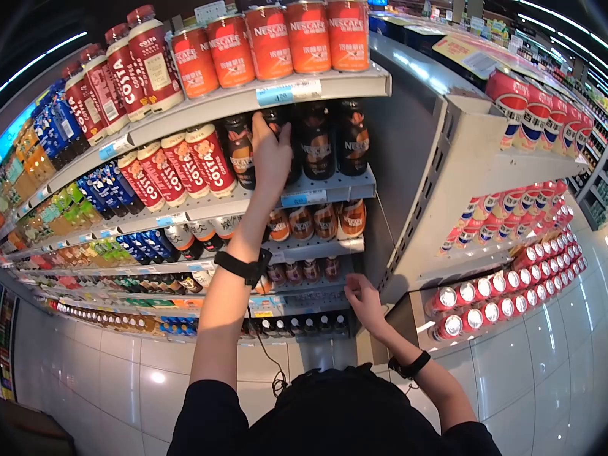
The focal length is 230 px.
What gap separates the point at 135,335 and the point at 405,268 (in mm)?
1882

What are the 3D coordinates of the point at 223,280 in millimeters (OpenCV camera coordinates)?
(-108, 71, 295)

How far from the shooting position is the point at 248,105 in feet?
0.88

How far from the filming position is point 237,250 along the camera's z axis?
0.31 meters

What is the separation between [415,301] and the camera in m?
0.64

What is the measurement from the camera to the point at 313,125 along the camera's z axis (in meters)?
0.34

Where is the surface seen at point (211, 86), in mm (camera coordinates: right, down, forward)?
(-129, -195, 263)

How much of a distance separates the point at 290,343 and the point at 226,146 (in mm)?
1324

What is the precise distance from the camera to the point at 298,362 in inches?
52.18

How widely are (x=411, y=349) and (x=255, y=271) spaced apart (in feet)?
1.05

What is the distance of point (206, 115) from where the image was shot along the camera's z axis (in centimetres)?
27.7

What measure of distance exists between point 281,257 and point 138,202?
1.257 feet

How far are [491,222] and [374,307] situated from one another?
335 mm

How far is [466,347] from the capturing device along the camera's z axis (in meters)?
1.19

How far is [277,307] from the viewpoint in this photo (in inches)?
40.42

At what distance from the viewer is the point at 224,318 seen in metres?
0.28

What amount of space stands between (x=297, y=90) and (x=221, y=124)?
16.1 centimetres

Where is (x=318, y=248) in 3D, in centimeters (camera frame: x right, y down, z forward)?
(3.7, 5.3, 59.5)
